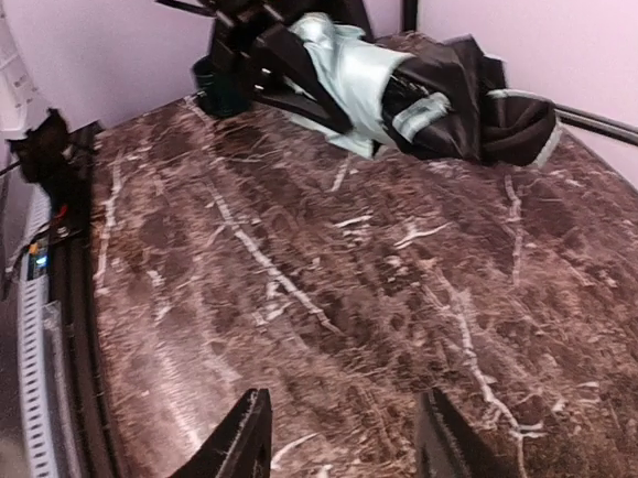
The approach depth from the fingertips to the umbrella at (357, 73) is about 14.9 cm.
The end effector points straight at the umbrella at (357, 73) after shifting 0.7 cm right and 7.2 cm up.
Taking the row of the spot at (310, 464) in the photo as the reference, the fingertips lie above it.
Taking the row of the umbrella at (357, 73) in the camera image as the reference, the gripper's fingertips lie below it.
